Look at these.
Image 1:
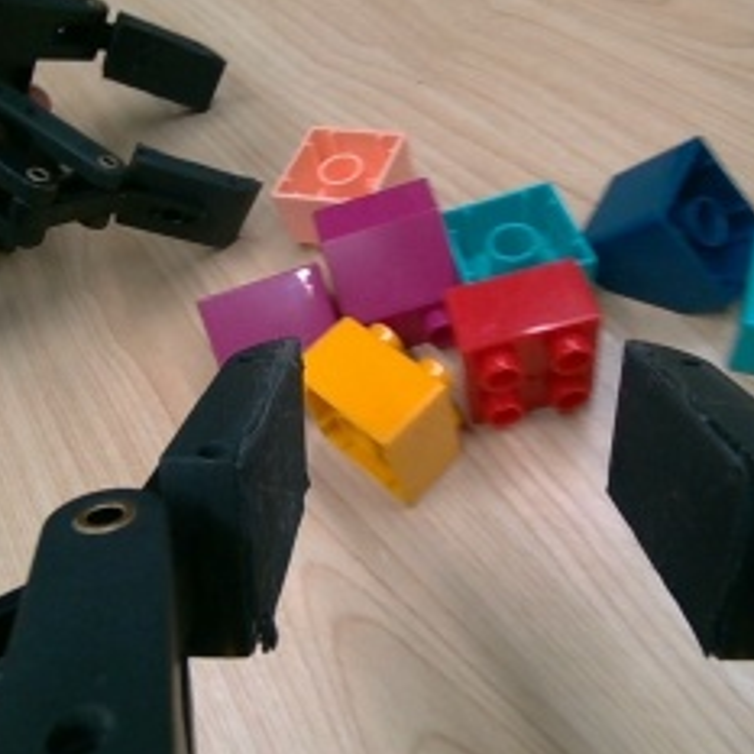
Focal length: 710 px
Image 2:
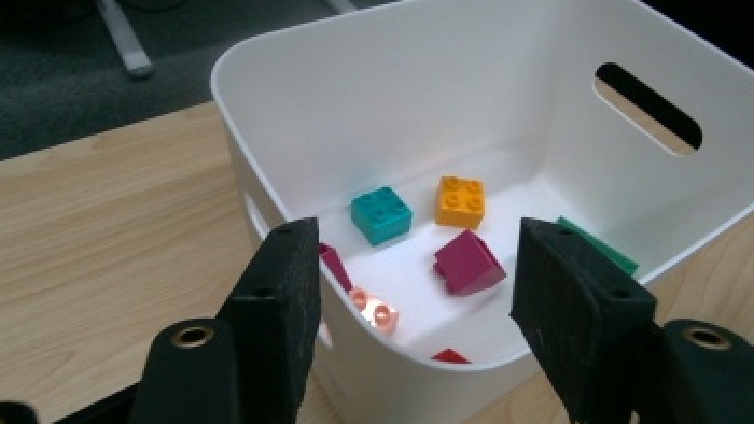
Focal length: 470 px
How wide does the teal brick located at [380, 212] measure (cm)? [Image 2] 3.7
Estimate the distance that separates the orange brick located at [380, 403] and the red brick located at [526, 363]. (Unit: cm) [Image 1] 3.5
